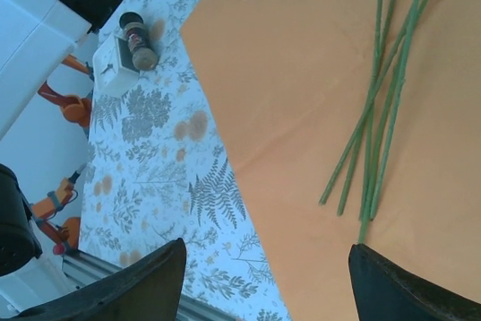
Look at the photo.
1. The paper at pixel (281, 58): which way does the stem at pixel (415, 9) have to move to get there, right or left?
Left.
2. Suppose the gripper extends 20 cm forward. Do the fingertips end up short of the point level with the paper at pixel (281, 58)? Reply YES or NO.
YES.
